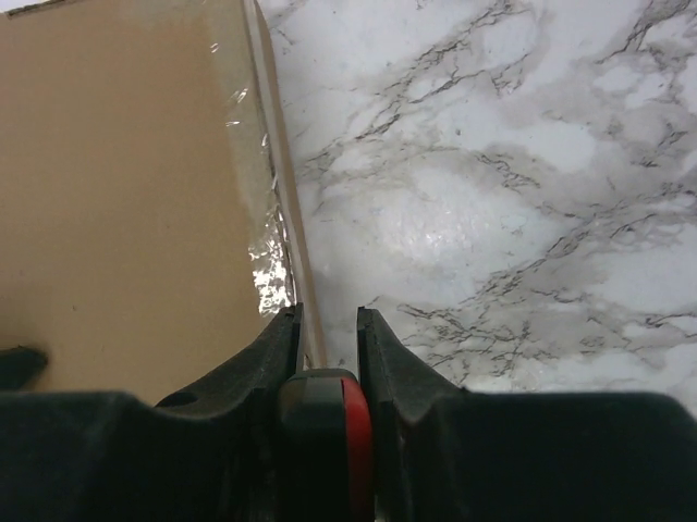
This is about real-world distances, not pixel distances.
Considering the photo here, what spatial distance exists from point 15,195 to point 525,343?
0.289 metres

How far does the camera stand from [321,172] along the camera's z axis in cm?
26.7

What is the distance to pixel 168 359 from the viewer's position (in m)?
0.209

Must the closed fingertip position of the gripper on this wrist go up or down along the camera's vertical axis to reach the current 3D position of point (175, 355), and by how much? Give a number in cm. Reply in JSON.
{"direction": "down", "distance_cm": 2.5}

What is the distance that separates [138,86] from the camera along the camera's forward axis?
8.23 inches

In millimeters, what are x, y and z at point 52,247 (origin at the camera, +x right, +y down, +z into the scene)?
(-150, -8, 211)

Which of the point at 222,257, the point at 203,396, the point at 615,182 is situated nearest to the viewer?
the point at 203,396

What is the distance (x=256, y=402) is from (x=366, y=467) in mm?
26

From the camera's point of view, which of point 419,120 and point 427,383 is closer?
point 427,383

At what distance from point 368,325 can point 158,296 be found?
132 mm

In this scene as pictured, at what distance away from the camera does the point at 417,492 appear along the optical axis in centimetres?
5.2

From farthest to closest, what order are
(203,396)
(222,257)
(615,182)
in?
(615,182) > (222,257) > (203,396)

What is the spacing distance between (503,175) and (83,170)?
0.758 ft

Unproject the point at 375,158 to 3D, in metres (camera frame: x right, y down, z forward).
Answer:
(0.014, -0.066, 0.264)

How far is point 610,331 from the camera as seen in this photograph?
252mm

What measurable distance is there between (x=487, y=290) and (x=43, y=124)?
0.843ft

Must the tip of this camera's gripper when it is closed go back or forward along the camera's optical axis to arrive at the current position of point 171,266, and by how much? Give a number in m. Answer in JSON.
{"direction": "forward", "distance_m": 0.058}

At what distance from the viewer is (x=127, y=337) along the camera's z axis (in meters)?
0.210

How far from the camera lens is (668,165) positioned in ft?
0.823

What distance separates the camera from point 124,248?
8.22 inches

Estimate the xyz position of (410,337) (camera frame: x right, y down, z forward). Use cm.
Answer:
(3.6, 4.5, 26.1)

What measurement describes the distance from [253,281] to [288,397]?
12.6 centimetres

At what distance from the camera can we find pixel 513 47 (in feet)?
0.850

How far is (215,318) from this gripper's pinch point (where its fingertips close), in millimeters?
85

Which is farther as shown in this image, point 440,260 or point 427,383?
point 440,260

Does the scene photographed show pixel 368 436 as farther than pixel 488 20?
No

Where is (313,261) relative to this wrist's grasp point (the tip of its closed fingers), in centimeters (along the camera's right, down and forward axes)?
(-1.8, -2.1, 11.7)
